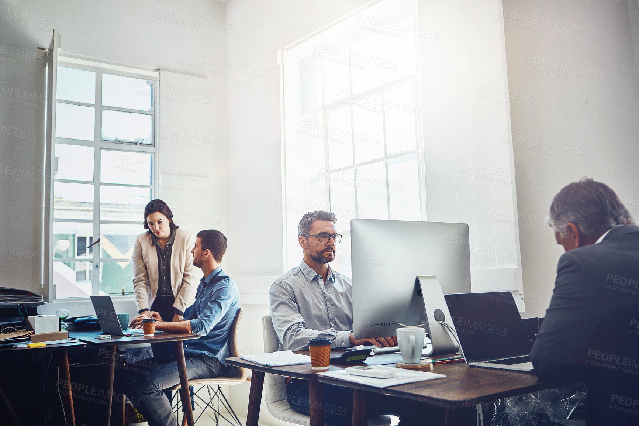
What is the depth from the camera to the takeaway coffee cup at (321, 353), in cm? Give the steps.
Opposite edges: (318, 336), (318, 369)
Physical size across the view ≈ 10.7 cm
Size in the image = 369 - 336 = 33 px
Focal length ≈ 490 px
Depth = focal length · physical size / size in the image = 490 · 10.7 / 33 = 158.9 cm
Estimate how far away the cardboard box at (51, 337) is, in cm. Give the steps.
Opposite edges: (30, 338), (68, 334)
Physical size across the view ≈ 21.6 cm
Size in the image = √((68 - 30)² + (338 - 334)²) = 38 px
Depth = focal length · physical size / size in the image = 490 · 21.6 / 38 = 278.5 cm
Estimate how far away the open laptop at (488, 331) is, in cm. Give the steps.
Opposite edges: (444, 295), (532, 370)
Physical size across the view ≈ 40.0 cm
Size in the image = √((532 - 444)² + (370 - 295)²) = 116 px
Depth = focal length · physical size / size in the image = 490 · 40.0 / 116 = 169.0 cm
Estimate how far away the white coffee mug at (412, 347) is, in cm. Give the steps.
Opposite edges: (410, 327), (410, 363)
Physical size across the view ≈ 12.2 cm
Size in the image = 363 - 327 = 36 px
Depth = focal length · physical size / size in the image = 490 · 12.2 / 36 = 166.1 cm
